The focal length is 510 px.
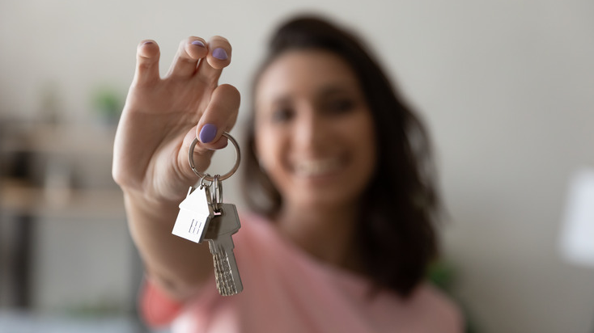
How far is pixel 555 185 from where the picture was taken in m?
2.02

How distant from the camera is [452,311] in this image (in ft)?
3.57

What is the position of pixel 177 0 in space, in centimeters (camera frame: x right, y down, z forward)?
(-49, -68, 211)

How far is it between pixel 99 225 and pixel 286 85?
1.78m

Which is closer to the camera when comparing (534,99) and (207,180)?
(207,180)

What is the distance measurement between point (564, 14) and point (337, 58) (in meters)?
1.45

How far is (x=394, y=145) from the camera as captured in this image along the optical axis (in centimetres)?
100

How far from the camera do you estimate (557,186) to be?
2019 millimetres

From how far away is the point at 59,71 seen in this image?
2.30 metres

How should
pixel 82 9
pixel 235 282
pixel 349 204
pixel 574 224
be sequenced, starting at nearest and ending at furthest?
pixel 235 282 → pixel 349 204 → pixel 574 224 → pixel 82 9

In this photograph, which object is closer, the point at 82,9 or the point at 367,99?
the point at 367,99

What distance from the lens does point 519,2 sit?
1985 mm

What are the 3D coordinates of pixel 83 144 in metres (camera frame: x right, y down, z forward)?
(-0.88, -0.09, 2.13)

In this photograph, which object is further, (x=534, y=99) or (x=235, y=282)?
(x=534, y=99)

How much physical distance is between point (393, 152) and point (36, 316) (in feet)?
6.53

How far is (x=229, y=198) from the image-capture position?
212 cm

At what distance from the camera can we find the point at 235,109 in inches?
11.2

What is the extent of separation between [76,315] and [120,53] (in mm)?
1134

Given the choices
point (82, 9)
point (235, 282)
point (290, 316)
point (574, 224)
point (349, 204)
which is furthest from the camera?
point (82, 9)

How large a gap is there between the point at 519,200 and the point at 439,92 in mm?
538

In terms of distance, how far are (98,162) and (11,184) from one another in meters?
0.36

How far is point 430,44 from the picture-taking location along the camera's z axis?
2079 millimetres

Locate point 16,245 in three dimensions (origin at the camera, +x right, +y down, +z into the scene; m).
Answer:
(-1.27, 0.36, 2.32)
